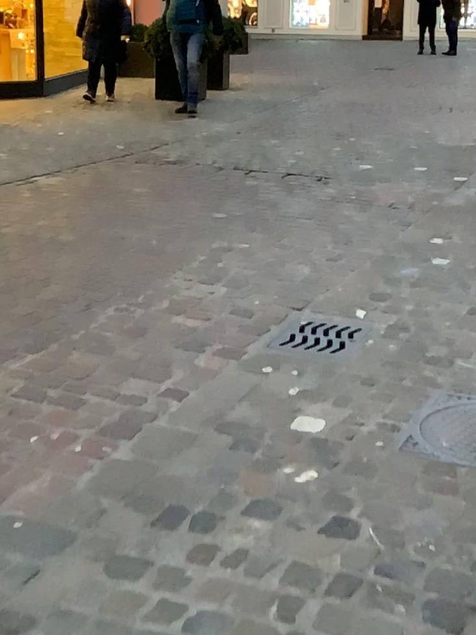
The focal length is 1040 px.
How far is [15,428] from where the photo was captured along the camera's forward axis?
3068 millimetres

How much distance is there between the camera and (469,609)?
2.22 meters

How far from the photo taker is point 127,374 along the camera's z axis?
350cm

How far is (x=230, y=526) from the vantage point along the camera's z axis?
256 cm

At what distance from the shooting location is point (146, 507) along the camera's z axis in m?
2.65

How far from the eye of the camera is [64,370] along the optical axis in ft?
11.5

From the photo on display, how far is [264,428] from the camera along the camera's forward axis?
10.2 feet

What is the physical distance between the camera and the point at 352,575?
2345 millimetres

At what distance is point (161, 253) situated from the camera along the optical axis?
16.2 feet

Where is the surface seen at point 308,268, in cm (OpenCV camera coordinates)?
(32, -23, 479)
